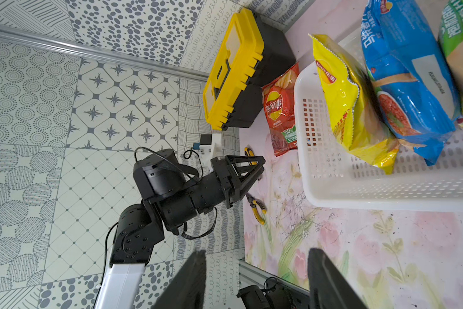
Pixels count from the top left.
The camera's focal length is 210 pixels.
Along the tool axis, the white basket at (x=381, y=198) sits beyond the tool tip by 183 millimetres.
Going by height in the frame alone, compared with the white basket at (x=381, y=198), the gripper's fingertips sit lower.
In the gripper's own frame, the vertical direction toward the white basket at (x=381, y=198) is down.
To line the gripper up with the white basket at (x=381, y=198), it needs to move 185 millimetres right.
